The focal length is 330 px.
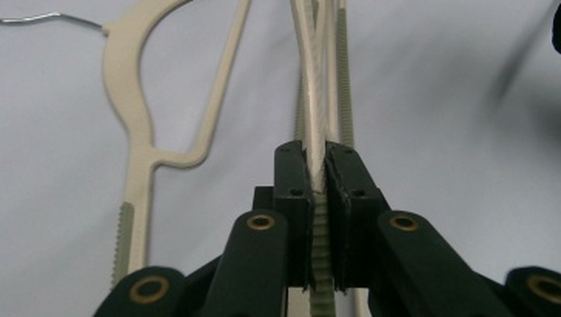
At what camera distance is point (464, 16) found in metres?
0.28

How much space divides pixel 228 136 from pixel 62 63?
96mm

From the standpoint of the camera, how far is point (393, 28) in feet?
0.81

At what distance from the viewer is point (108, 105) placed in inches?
6.50

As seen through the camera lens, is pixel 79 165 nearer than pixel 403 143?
Yes

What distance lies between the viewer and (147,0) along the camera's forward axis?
204mm

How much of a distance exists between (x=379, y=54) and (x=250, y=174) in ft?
0.43

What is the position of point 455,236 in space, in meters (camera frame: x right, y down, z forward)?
(0.089, 0.040, 0.171)

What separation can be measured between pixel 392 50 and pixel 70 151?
0.21m

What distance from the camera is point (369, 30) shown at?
0.785ft

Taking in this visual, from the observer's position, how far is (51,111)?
0.16 metres

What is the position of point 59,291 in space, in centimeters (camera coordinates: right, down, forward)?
(-8.2, 4.9, 12.3)

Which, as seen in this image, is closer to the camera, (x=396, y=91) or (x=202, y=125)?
(x=202, y=125)

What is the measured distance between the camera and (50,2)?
0.622ft

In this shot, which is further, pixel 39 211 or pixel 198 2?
pixel 198 2

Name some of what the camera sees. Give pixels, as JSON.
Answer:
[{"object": "thin cream hanger bar", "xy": [310, 82]}]

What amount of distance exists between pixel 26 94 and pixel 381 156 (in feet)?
0.60

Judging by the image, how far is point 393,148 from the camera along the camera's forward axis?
0.19m
